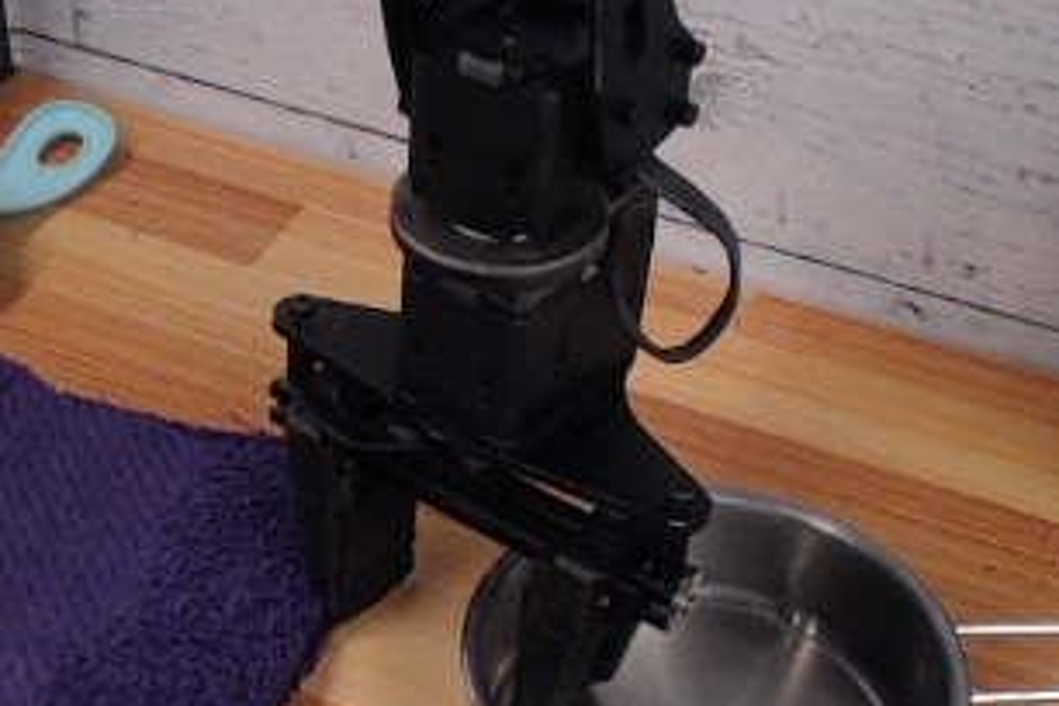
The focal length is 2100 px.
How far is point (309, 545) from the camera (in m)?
0.446
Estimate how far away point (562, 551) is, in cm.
39.8
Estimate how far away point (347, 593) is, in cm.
45.3
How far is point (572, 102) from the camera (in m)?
0.356
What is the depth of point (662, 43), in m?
0.361
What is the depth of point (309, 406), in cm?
43.0
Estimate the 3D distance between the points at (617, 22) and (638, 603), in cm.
11.5
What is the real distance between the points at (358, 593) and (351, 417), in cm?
4.6
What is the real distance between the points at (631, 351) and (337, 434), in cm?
6.2
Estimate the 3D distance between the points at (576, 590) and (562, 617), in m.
0.009
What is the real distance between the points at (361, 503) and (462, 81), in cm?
11.2
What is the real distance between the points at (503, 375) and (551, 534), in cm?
3.9
